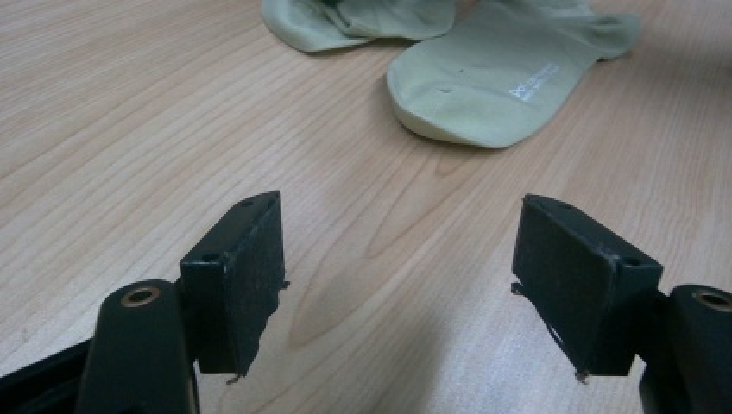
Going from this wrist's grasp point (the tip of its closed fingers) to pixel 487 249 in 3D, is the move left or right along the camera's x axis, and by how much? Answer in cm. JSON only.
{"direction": "right", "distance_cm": 3.6}

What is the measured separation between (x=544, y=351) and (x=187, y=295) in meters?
0.11

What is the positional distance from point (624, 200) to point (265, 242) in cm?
15.9

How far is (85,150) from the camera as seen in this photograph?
0.14 metres

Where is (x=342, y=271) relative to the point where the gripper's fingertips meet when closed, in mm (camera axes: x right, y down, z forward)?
(-18, 15, 16)

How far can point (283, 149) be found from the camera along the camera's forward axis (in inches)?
6.15

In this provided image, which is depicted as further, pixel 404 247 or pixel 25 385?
pixel 404 247

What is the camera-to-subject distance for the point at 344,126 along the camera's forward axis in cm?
16.8

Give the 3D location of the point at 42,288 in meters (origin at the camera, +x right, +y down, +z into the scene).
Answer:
(-0.100, 0.025, 0.114)

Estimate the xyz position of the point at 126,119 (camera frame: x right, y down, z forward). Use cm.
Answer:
(-9.9, -3.6, 15.5)

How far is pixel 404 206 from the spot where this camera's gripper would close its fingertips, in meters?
0.04

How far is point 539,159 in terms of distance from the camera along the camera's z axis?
172 millimetres

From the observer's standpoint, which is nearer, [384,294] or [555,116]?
[384,294]

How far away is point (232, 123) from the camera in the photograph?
0.527 ft

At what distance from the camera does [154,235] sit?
5.04 inches

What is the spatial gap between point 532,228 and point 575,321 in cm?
2.4

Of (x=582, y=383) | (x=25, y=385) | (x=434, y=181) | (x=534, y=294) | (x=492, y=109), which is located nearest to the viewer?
(x=25, y=385)

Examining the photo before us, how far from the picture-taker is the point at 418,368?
0.12 metres

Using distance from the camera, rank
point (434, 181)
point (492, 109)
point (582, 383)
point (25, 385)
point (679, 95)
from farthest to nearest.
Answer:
point (679, 95) > point (492, 109) > point (434, 181) > point (582, 383) > point (25, 385)

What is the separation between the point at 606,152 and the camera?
18.1cm

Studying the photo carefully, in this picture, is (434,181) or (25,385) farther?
(434,181)

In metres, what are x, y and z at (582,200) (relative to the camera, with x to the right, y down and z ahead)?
(0.093, -0.003, 0.161)

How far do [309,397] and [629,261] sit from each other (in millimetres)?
87

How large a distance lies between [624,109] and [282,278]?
0.21m

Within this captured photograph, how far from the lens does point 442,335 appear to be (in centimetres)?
12.1

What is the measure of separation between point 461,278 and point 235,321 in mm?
87

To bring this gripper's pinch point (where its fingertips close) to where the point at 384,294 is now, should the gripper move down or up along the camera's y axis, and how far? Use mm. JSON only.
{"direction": "down", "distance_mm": 22}
